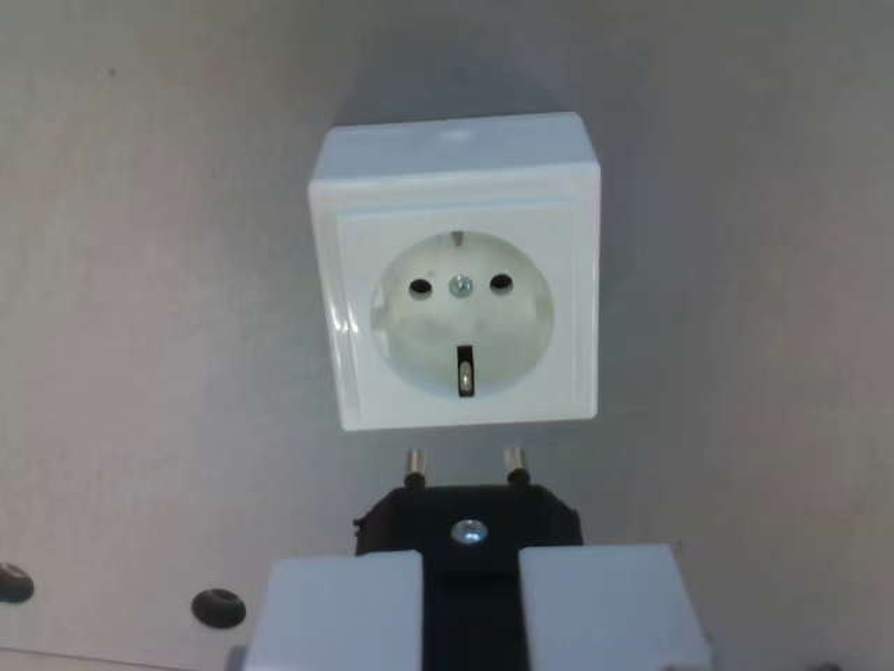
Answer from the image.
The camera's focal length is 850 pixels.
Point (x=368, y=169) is 1.6 inches above the tabletop.
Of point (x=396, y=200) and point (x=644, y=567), point (x=396, y=200) is lower.
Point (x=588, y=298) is 2.0 inches above the tabletop.
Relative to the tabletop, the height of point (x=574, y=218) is 2.0 inches.
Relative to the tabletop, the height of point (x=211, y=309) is 0.0 inches.
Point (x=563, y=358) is 2.0 inches above the tabletop.
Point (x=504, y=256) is 1.5 inches above the tabletop.
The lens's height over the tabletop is 8.7 inches.
